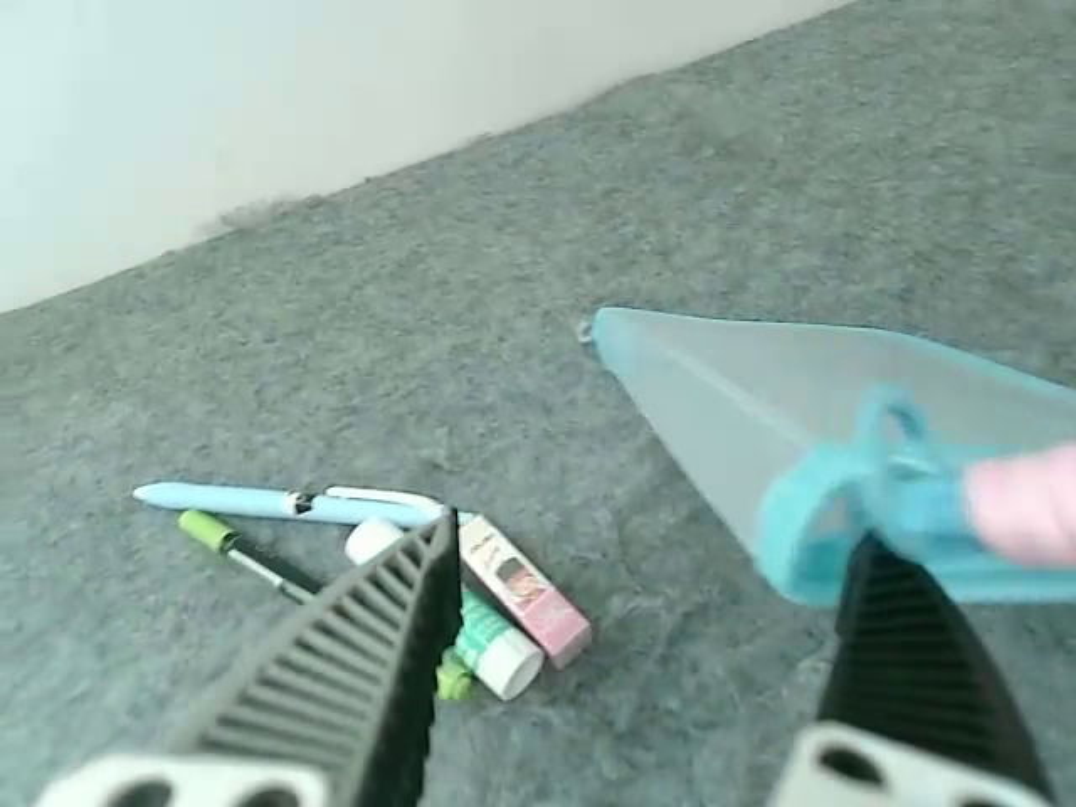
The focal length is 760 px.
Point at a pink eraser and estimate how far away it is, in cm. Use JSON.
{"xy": [555, 622], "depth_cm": 24.1}
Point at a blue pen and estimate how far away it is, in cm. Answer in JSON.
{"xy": [222, 500], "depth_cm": 29.2}
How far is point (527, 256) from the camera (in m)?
0.35
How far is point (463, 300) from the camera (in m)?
0.34
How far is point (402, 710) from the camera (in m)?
0.09
